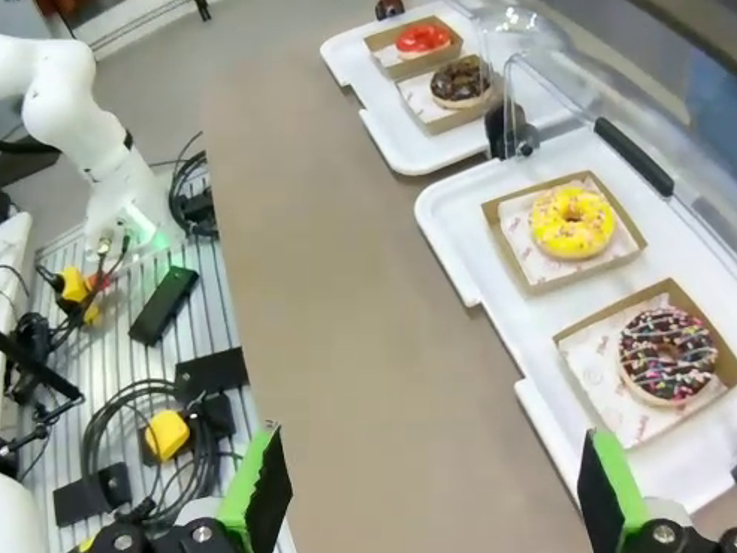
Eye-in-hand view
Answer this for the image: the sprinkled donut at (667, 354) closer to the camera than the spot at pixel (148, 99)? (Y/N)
Y
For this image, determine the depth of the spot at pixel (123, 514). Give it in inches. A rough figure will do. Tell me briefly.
The spot at pixel (123, 514) sits about 25 inches away.
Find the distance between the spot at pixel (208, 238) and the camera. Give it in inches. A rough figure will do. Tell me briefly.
37 inches from the camera.
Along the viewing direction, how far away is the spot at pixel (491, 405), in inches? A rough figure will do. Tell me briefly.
Close to 19 inches.
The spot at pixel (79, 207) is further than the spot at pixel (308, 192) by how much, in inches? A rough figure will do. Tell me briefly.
My estimate is 66 inches.
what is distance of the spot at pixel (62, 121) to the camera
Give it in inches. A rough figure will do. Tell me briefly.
It's about 29 inches away.
